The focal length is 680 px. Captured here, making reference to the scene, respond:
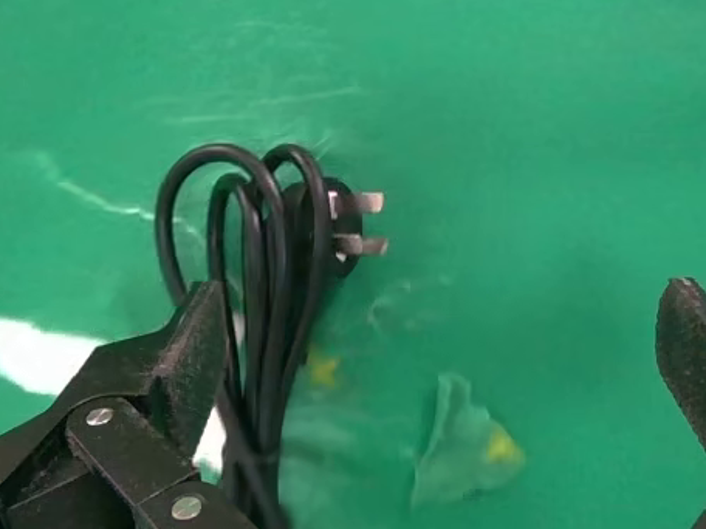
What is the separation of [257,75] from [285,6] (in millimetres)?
28

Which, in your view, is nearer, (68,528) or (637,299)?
(68,528)

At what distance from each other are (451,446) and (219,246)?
0.110 metres

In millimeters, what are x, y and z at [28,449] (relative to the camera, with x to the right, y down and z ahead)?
(-48, 28, 104)

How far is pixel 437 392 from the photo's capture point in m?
0.238

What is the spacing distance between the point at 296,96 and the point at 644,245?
5.40 inches

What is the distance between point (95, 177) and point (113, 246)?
0.028 m

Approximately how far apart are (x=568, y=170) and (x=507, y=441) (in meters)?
0.099

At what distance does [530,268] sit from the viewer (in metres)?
0.236

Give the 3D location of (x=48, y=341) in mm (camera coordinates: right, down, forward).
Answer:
(-113, 29, 259)

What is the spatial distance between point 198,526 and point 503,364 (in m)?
0.168

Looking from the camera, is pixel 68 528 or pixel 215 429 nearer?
pixel 68 528

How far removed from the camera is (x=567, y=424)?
0.759ft

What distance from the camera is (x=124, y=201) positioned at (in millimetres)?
259

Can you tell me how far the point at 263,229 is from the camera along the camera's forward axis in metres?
0.222

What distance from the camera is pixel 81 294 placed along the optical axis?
0.259m

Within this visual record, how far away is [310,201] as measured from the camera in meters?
0.219

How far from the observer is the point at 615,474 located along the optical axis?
22.8 centimetres

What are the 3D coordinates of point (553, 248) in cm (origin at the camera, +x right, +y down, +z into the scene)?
(7.2, -0.6, 23.6)

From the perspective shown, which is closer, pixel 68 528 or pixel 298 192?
pixel 68 528

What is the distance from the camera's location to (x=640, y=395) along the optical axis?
22.8cm
